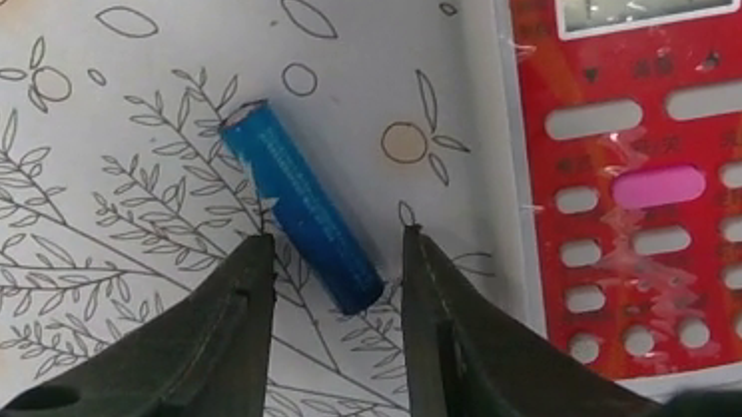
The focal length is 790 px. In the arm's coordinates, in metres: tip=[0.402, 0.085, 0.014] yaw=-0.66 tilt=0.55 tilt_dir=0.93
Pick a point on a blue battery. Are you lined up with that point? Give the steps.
Blue battery: at (256, 136)
Spot straight below the gripper: (336, 251)
Offset right in the image: about -0.014 m
Offset up in the image: about 0.025 m
Image right, in the arm's axes = (cos(yaw), sin(yaw)) = (cos(-0.66), sin(-0.66)) = (0.790, -0.613)
Image up, in the arm's axes = (-sin(yaw), cos(yaw)) = (0.613, 0.790)
Move = offset right * image right + offset up * image up = -0.014 * (0.790, -0.613) + 0.025 * (0.613, 0.790) = (0.004, 0.028) m
Target = tip + move = (0.402, 0.085) + (0.004, 0.028) = (0.406, 0.113) m
Distance to move = sqrt(0.004^2 + 0.028^2) = 0.028 m
Lined up (within 0.02 m)? 0.028 >= 0.02, so no
